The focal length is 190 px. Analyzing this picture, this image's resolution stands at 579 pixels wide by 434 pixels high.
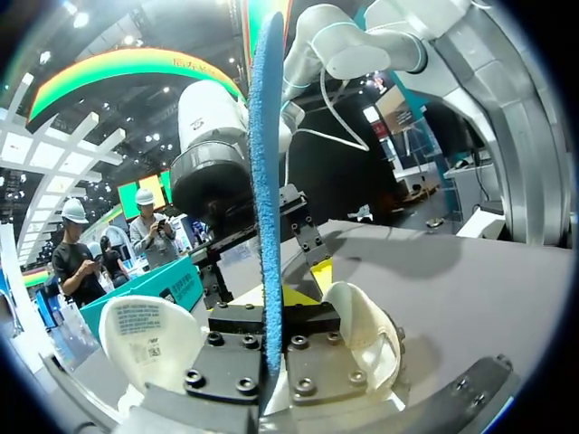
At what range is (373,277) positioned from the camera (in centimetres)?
29.3

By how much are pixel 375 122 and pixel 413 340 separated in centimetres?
521.8

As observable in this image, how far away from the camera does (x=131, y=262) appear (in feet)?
13.23

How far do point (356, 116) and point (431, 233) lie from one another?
8.800 ft

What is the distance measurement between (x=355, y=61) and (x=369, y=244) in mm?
412

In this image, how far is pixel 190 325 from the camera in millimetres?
101

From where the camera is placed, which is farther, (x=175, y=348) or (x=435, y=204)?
(x=435, y=204)

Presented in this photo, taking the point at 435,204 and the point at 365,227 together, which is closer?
the point at 365,227

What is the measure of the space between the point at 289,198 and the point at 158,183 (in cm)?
687.8

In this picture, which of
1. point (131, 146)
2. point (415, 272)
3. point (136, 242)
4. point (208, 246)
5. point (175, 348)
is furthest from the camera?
point (131, 146)

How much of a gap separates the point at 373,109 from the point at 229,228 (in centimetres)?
535.4

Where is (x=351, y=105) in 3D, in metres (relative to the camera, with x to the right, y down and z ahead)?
(1.030, -1.675, 2.402)

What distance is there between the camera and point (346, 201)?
2.36 meters

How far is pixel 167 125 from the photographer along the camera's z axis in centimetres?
445.8

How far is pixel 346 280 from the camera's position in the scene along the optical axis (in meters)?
0.33

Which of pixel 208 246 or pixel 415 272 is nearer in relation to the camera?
pixel 208 246

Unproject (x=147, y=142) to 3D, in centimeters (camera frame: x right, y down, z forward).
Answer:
(-425.1, -231.7, 454.2)

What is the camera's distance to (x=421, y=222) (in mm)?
1988

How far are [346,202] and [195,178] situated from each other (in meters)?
2.39

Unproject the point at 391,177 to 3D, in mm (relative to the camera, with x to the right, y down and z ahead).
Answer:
(1640, -589, 2533)

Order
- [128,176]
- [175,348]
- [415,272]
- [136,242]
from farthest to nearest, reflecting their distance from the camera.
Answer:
1. [128,176]
2. [136,242]
3. [415,272]
4. [175,348]

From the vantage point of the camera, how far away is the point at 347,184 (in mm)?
2354

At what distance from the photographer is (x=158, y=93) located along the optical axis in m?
3.18
